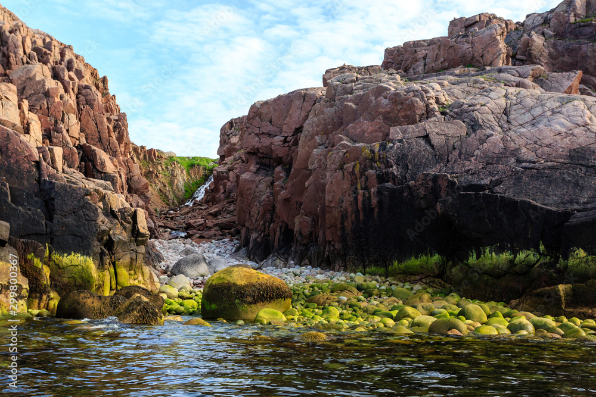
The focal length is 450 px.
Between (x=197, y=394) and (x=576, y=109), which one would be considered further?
(x=576, y=109)

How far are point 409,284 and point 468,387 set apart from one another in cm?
1255

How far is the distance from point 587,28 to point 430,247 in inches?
1345

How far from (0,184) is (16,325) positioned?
20.6ft

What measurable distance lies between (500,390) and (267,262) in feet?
75.3

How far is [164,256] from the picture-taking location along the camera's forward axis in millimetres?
30219

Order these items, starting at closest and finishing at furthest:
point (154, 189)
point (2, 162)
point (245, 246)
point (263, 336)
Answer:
point (263, 336) → point (2, 162) → point (245, 246) → point (154, 189)

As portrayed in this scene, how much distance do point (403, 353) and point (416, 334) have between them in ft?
8.10

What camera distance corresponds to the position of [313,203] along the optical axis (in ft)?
89.7

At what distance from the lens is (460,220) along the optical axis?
17.8 meters

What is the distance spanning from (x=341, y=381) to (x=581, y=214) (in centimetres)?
1240

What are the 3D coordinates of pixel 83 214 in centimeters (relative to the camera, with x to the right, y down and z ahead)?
(-802, 60, 1689)

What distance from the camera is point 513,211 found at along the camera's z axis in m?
16.8

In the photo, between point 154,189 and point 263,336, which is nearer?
point 263,336

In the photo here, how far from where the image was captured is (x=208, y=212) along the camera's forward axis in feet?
143

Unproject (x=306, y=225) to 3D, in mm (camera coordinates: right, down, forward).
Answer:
(519, 1610, 27156)

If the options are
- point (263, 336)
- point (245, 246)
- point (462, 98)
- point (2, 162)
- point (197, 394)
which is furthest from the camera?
point (245, 246)

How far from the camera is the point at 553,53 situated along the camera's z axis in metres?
39.3

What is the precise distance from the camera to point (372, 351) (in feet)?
31.2

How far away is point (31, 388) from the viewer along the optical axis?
6.45 metres

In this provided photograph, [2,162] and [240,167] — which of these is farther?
[240,167]

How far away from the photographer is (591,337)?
10867 millimetres

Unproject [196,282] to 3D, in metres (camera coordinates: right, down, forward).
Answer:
(-5.14, 4.27, 23.00)
